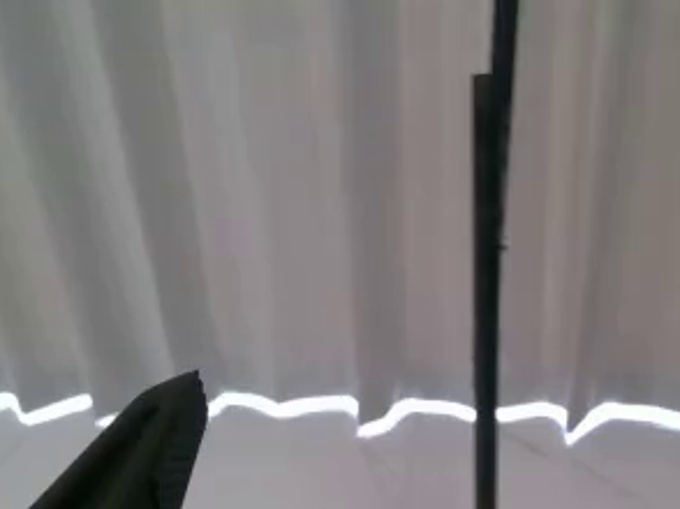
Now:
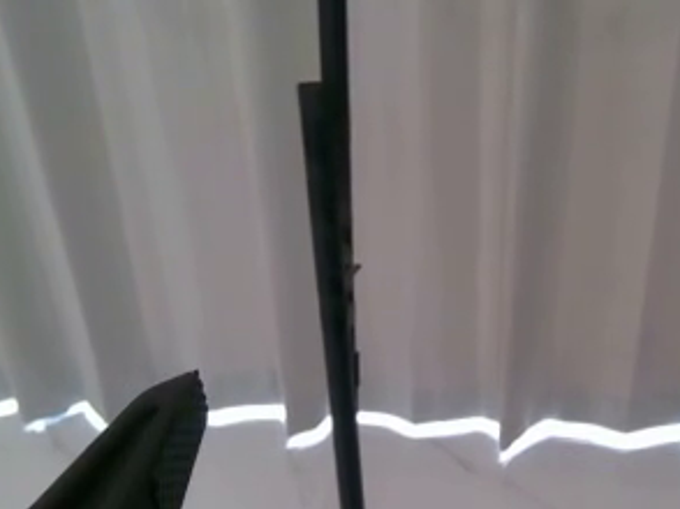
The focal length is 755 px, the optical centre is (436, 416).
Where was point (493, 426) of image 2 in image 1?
[559, 411]
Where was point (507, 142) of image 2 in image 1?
[580, 135]
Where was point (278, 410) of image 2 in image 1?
[347, 401]
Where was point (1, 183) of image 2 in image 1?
[85, 183]
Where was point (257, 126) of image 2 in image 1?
[340, 123]
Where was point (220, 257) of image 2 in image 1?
[297, 251]
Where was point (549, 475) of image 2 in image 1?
[617, 456]
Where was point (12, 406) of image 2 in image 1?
[85, 401]
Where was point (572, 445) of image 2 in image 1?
[634, 426]
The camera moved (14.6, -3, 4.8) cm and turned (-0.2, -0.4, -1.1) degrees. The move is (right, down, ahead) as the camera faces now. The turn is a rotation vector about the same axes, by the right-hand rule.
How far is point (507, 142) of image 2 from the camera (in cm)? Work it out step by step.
Match in image 1: (580, 135)
Lens distortion: small
With the camera's turn undone = (580, 135) rotated by (0.2, 0.4, 1.1) degrees = (591, 134)
Disparity in x = 591 - 507 = 84 px
Pixels from centre = 591 - 436 = 155 px
Depth = (focal length * move right - pixels from centre * move ahead) / disparity = (755 * 14.6 - 155 * 4.8) / 84 = (11023 - 744) / 84 = 10279 / 84 = 122.4 cm
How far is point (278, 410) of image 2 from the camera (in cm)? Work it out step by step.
Match in image 1: (347, 401)
Lens distortion: small
With the camera's turn undone = (347, 401) rotated by (0.2, 0.4, 1.1) degrees = (353, 397)
Disparity in x = 353 - 278 = 75 px
Pixels from centre = 353 - 436 = -83 px
Depth = (focal length * move right - pixels from centre * move ahead) / disparity = (755 * 14.6 - (-83) * 4.8) / 75 = (11023 - (-398.4)) / 75 = 11421.4 / 75 = 152.3 cm
